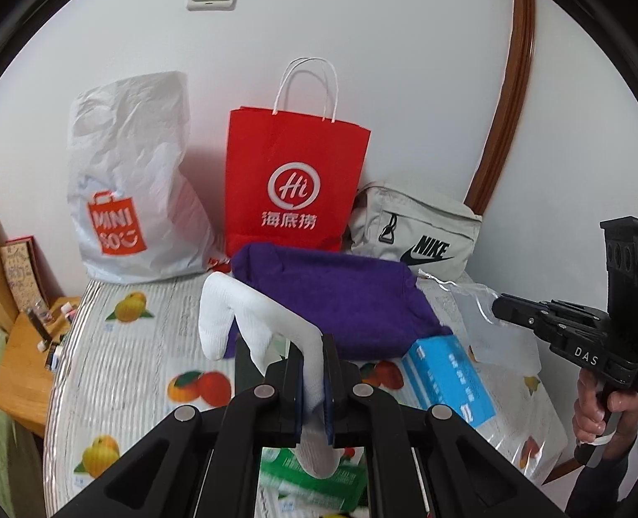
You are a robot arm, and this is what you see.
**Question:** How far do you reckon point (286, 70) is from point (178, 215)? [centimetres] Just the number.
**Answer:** 33.7

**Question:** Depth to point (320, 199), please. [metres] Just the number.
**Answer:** 0.438

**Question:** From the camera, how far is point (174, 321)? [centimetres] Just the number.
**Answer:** 32.8

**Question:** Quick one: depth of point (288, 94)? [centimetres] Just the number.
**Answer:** 42.1

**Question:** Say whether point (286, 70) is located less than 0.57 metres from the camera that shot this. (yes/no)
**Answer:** yes

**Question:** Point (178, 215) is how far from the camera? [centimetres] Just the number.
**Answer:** 32.0

